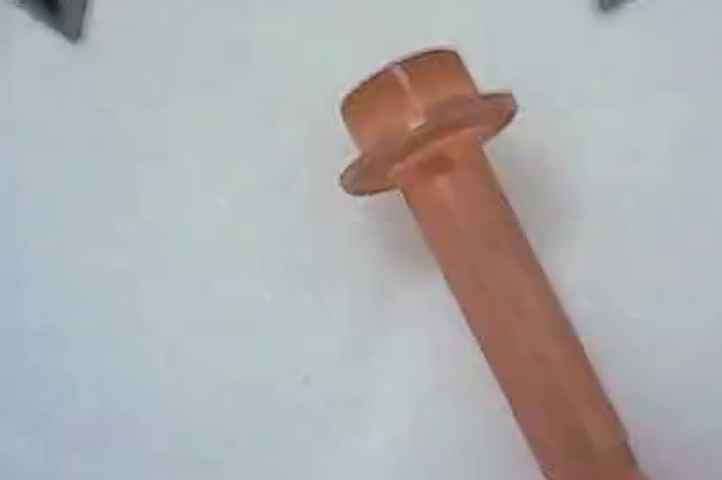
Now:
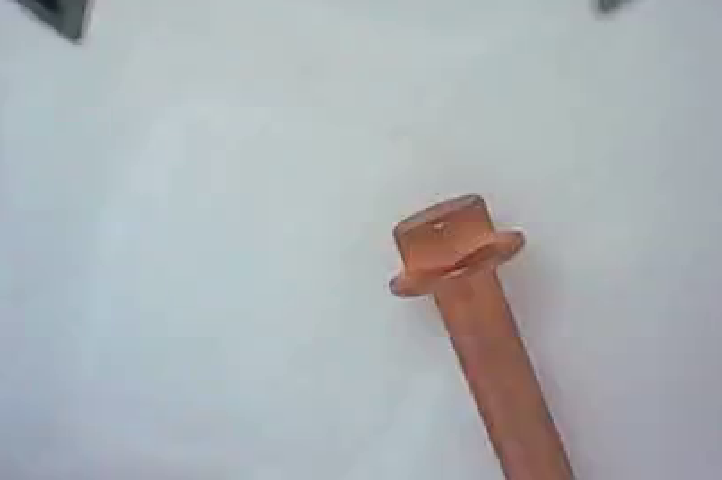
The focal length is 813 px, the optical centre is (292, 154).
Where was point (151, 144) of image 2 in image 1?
[107, 161]
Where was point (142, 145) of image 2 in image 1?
[95, 164]
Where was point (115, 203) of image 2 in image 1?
[75, 237]
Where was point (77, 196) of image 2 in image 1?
[26, 233]
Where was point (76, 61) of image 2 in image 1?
out of view
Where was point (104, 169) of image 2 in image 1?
[53, 198]
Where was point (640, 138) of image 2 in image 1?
out of view
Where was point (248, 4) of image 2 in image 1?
out of view
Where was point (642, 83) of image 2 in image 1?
out of view
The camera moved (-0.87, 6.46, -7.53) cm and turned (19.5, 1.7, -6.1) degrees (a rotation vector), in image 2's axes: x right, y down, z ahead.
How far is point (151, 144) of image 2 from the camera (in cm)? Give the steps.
Same point in image 1: (107, 161)
Lens distortion: small
Without the rotation = (107, 161) rotated by (-19.5, -1.7, 6.1) degrees = (54, 427)
Parallax in y = 427 - 144 = 283 px
Pixels from centre = 427 - 154 = 273 px
Depth = (focal length * move down - pixels from centre * move ahead) / parallax = (813 * 6.46 - 273 * (-7.53)) / 283 = (5251.98 - (-2055.69)) / 283 = 7307.67 / 283 = 25.8 cm
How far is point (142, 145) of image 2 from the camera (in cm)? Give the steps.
Same point in image 1: (95, 164)
Lens distortion: small
Without the rotation = (95, 164) rotated by (-19.5, -1.7, 6.1) degrees = (41, 429)
Parallax in y = 429 - 145 = 284 px
Pixels from centre = 429 - 154 = 275 px
Depth = (focal length * move down - pixels from centre * move ahead) / parallax = (813 * 6.46 - 275 * (-7.53)) / 284 = (5251.98 - (-2070.75)) / 284 = 7322.73 / 284 = 25.8 cm
